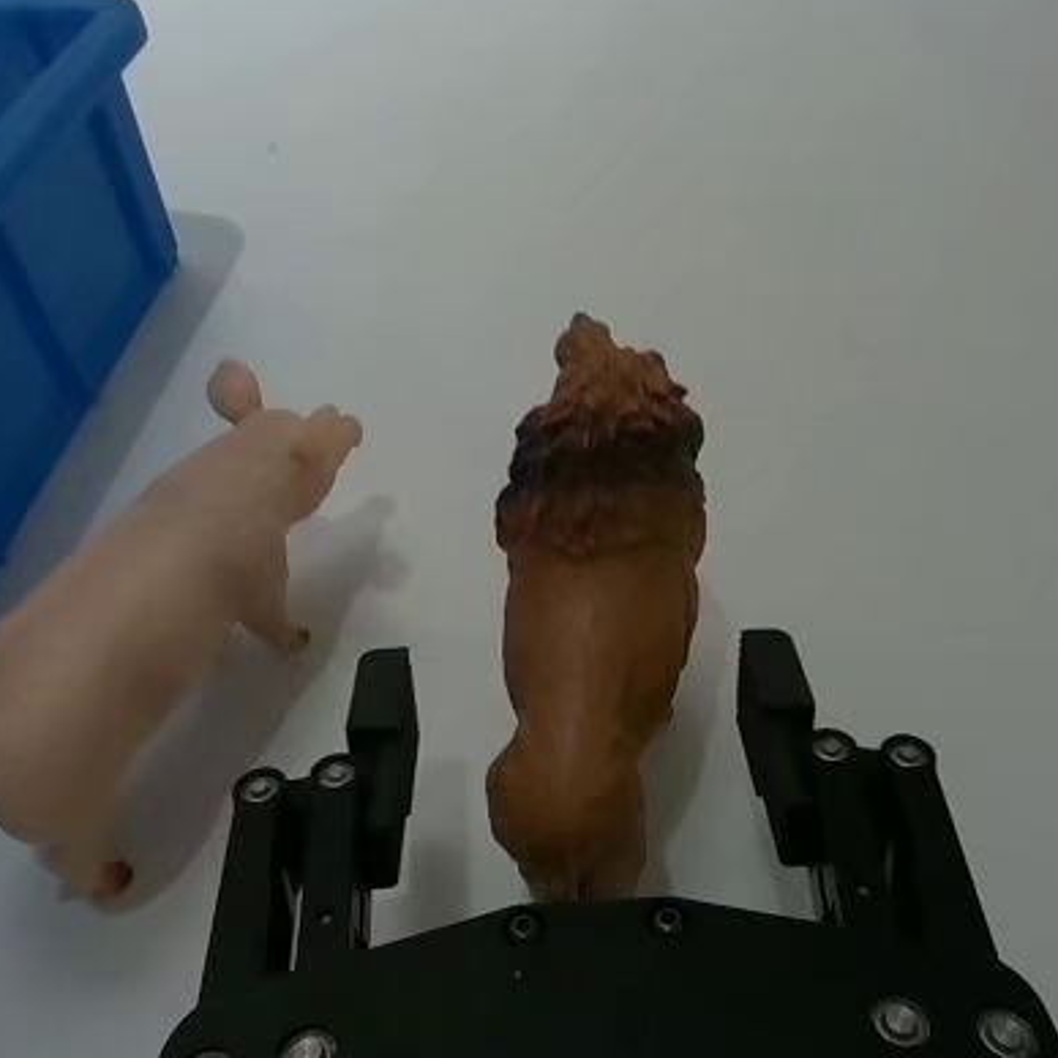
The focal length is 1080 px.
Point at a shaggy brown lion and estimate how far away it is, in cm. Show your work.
Position in the image: (601, 568)
Opposite edges: (505, 604), (696, 610)
Apparent size = √((696 - 505)² + (610 - 604)²) = 191 px
Actual size ≈ 2.9 cm
Distance from the camera = focal length × actual size / apparent size = 1080 × 2.9 / 191 = 16.4 cm
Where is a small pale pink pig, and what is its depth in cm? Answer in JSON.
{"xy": [156, 612], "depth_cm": 17.0}
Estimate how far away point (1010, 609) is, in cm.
22.0
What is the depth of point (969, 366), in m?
0.267
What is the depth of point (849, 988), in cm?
10.3
